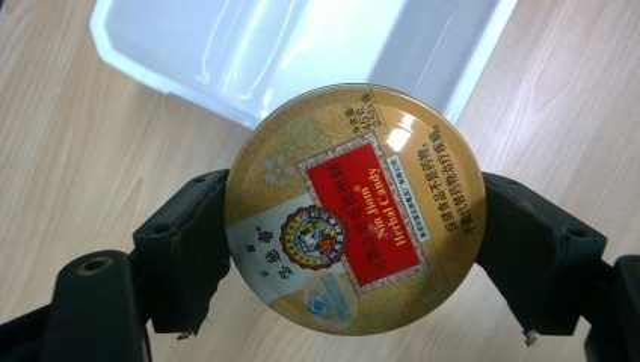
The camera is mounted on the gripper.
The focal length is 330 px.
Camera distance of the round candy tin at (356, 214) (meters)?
Maybe 0.083 m.
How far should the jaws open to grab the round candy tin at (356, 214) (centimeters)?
6.8 cm or so.
